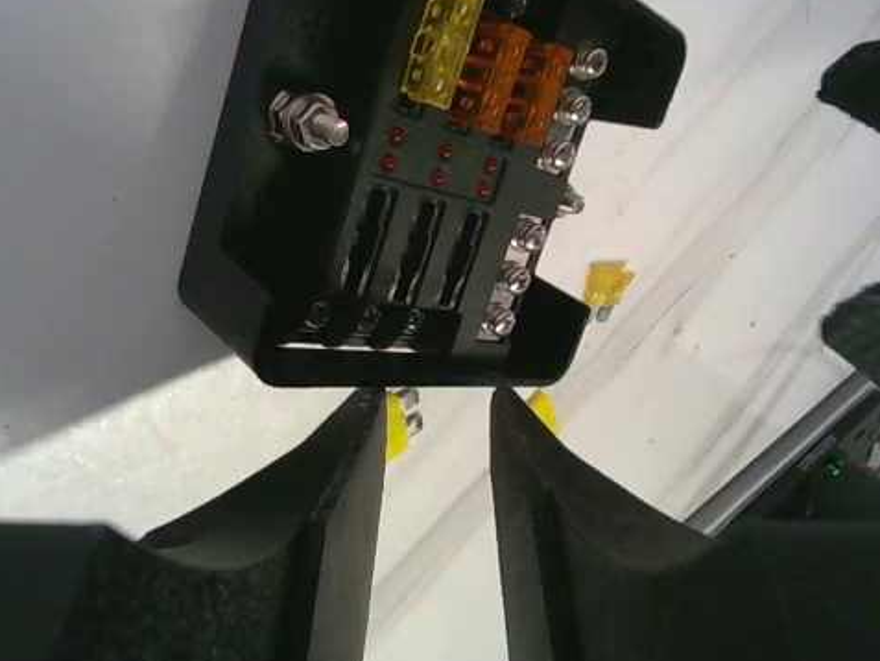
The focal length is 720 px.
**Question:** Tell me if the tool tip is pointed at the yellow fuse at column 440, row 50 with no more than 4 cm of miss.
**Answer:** No.

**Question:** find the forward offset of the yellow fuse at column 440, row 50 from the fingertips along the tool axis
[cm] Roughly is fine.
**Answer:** ~3 cm.

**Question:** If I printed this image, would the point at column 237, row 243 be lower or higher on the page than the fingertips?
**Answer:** Higher.

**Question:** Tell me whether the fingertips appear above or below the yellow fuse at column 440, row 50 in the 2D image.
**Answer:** Below.

